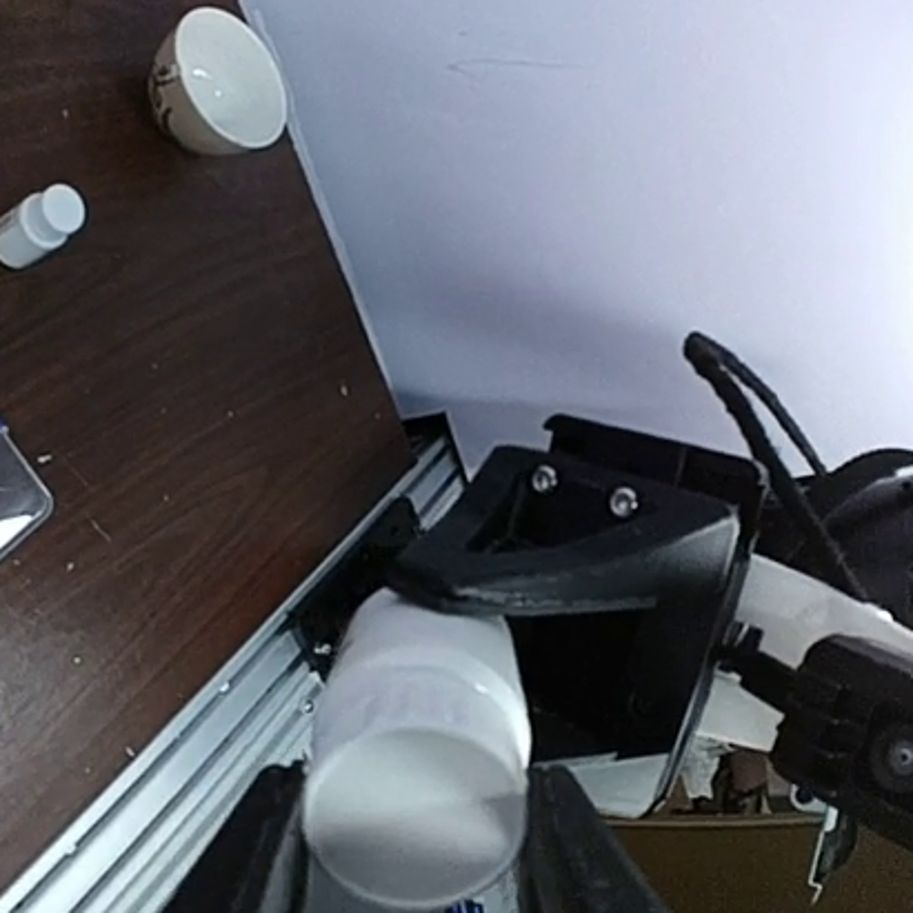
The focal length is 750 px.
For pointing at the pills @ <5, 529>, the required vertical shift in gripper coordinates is down.
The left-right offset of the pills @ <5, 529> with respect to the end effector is 0.222 m left.
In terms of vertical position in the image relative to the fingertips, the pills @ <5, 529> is further up.
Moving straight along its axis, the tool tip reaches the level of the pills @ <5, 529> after 0.241 m.
